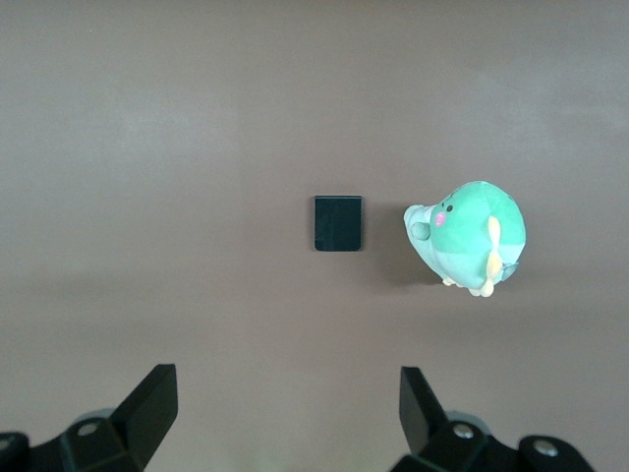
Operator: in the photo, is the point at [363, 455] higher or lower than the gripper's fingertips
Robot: lower
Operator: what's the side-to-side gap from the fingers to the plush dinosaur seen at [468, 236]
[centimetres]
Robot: 17.9 centimetres right
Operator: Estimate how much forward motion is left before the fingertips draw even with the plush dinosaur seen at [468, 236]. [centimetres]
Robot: 25.6 centimetres
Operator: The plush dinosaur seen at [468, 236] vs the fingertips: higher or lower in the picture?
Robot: higher
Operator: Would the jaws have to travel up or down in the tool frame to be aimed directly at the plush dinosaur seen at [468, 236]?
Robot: up
